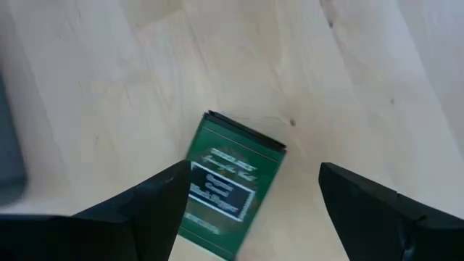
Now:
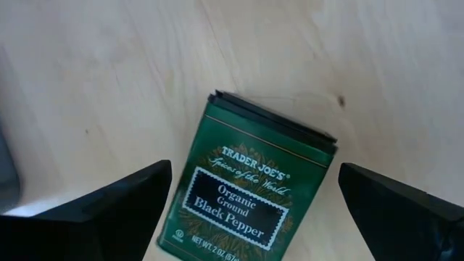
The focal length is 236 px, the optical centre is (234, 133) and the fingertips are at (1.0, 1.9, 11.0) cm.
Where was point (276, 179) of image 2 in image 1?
[247, 170]
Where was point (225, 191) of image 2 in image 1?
[213, 179]
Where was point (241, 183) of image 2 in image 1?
[224, 173]
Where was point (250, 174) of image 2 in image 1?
[230, 167]
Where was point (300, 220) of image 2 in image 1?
[262, 199]
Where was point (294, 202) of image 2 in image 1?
[258, 186]
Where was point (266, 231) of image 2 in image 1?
[239, 207]
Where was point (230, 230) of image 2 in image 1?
[214, 207]
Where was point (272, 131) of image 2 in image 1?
[246, 139]
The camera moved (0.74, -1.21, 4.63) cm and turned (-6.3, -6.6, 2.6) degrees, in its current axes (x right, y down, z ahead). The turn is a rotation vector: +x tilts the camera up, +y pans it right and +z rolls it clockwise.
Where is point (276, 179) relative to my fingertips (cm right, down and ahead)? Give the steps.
In image 1: (247, 170)
Lens distortion: small
Corrected for the turn = (247, 170) rotated by (6.3, 6.6, -2.6) degrees = (275, 143)
Disparity in y = 143 - 179 = -36 px
Pixels from centre = 143 - 133 = 10 px
Depth = (focal length · move down - pixels from centre · move ahead) / disparity = (236 · (-1.21) - 10 · 4.63) / (-36) = (-285.56 - 46.3) / (-36) = -331.86 / (-36) = 9.2 cm
Right of the camera = (x - centre x) · depth / focal length = (276 - 234) · 9.2 / 236 = 1.6 cm
Down from the camera = (y - centre y) · depth / focal length = (179 - 133) · 9.2 / 236 = 1.8 cm
Offset = (right, down, depth) - fingertips = (1.6, 1.8, 9.2) - (1.0, 1.9, 11.0) = (0.6, -0.1, -1.8) cm
Between the fingers? yes
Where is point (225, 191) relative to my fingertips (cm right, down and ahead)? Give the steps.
In image 1: (213, 179)
Lens distortion: small
Corrected for the turn = (213, 179) rotated by (6.3, 6.6, -2.6) degrees = (242, 153)
Disparity in y = 153 - 191 = -38 px
Pixels from centre = 153 - 133 = 20 px
Depth = (focal length · move down - pixels from centre · move ahead) / disparity = (236 · (-1.21) - 20 · 4.63) / (-38) = (-285.56 - 92.6) / (-38) = -378.16 / (-38) = 10.0 cm
Right of the camera = (x - centre x) · depth / focal length = (225 - 234) · 10.0 / 236 = -0.4 cm
Down from the camera = (y - centre y) · depth / focal length = (191 - 133) · 10.0 / 236 = 2.5 cm
Offset = (right, down, depth) - fingertips = (-0.4, 2.5, 10.0) - (1.0, 1.9, 11.0) = (-1.4, 0.6, -1.0) cm
Between the fingers? yes
